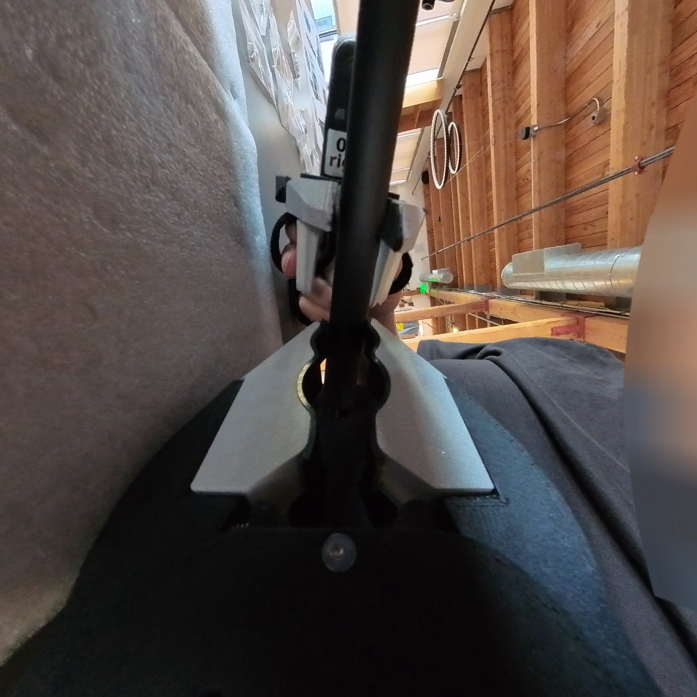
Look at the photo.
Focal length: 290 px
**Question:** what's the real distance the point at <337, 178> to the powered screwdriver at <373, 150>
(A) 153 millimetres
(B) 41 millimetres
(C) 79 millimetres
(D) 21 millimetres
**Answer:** A

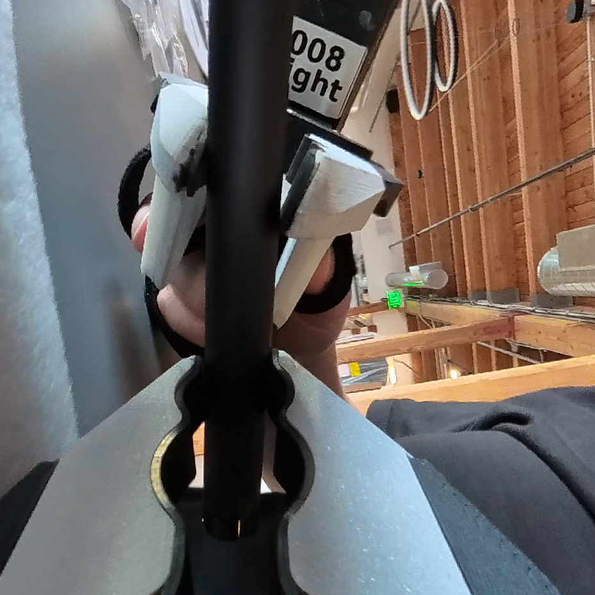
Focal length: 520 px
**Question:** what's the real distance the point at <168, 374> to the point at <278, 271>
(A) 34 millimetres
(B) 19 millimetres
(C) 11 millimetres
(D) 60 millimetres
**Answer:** D

